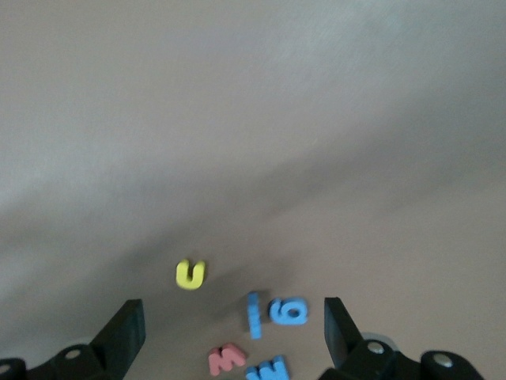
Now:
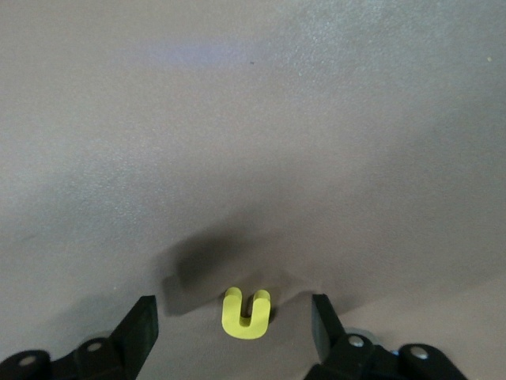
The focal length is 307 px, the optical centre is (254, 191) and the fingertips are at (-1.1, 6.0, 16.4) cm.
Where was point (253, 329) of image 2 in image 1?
[194, 282]
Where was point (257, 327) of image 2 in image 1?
[196, 281]
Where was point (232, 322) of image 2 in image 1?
[182, 280]
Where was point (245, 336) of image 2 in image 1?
[190, 287]
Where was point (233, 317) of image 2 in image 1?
[183, 276]
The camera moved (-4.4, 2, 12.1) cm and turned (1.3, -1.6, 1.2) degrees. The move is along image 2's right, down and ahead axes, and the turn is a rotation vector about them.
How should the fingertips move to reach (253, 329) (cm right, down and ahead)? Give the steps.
Same point in image 1: (194, 282)
Lens distortion: small
Corrected for the turn = (194, 282) rotated by (-1.3, 1.6, -1.2) degrees = (204, 290)
Parallax in x = 204 - 253 = -49 px
Pixels from centre = 204 - 254 = -50 px
Depth = (focal length * move right - pixels from centre * move ahead) / parallax = (307 * (-4.4) - (-50) * 12.1) / (-49) = (-1350.8 - (-605)) / (-49) = -745.8 / (-49) = 15.2 cm
Right of the camera = (x - centre x) * depth / focal length = (253 - 254) * 15.2 / 307 = 0.0 cm
Down from the camera = (y - centre y) * depth / focal length = (329 - 191) * 15.2 / 307 = 6.8 cm
From the fingertips = (right, down, depth) - fingertips = (0.0, 6.8, 15.2) - (-1.1, 6.0, 16.4) = (1.1, 0.8, -1.2) cm
Between the fingers? yes
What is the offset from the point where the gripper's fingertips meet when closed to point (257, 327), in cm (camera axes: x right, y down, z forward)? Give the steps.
Same point in image 1: (196, 281)
Lens distortion: small
Corrected for the turn = (196, 281) rotated by (-1.3, 1.6, -1.2) degrees = (206, 289)
Parallax in x = 206 - 257 = -51 px
Pixels from centre = 206 - 254 = -48 px
Depth = (focal length * move right - pixels from centre * move ahead) / parallax = (307 * (-4.4) - (-48) * 12.1) / (-51) = (-1350.8 - (-580.8)) / (-51) = -770 / (-51) = 15.1 cm
Right of the camera = (x - centre x) * depth / focal length = (257 - 254) * 15.1 / 307 = 0.1 cm
Down from the camera = (y - centre y) * depth / focal length = (327 - 191) * 15.1 / 307 = 6.7 cm
From the fingertips = (right, down, depth) - fingertips = (0.1, 6.7, 15.1) - (-1.1, 6.0, 16.4) = (1.2, 0.7, -1.3) cm
Between the fingers? yes
